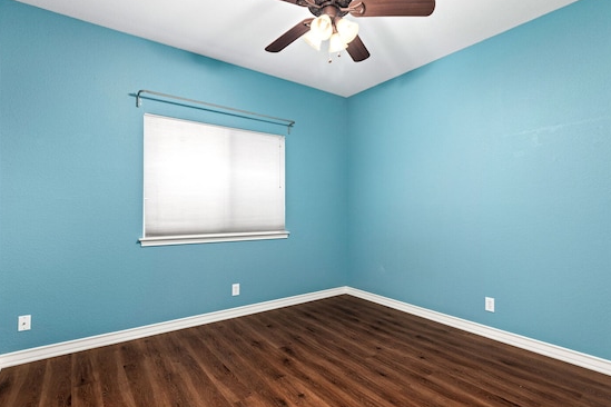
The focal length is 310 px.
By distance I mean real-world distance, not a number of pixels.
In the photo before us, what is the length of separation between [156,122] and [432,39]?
2.64 metres

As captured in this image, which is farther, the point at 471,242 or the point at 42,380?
the point at 471,242

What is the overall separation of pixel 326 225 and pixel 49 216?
108 inches

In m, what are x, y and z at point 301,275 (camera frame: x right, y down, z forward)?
(-0.04, 0.89, 3.78)

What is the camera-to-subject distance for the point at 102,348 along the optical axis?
259 centimetres

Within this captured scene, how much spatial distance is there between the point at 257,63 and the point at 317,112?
39.2 inches

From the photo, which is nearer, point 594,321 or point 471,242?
point 594,321

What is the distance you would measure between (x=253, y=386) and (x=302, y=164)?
2.54 m

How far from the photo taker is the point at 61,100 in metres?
2.57

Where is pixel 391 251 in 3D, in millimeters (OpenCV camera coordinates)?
(1037, 582, 3604)

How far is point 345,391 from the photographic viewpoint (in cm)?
190

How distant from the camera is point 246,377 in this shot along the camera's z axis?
210cm

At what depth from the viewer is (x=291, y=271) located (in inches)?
146

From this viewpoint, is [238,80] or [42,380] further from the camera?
[238,80]

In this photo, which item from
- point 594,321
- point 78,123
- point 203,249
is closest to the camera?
point 594,321

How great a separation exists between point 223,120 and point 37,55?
1.45 metres

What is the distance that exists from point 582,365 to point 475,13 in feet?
9.17

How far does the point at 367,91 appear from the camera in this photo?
398 centimetres

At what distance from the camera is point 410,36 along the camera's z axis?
272cm

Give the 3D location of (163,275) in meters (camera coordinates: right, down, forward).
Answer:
(-1.32, 0.67, 2.93)

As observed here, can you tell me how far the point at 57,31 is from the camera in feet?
8.44

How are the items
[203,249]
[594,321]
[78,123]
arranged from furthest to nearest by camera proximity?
1. [203,249]
2. [78,123]
3. [594,321]

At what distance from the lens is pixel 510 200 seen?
2562 mm
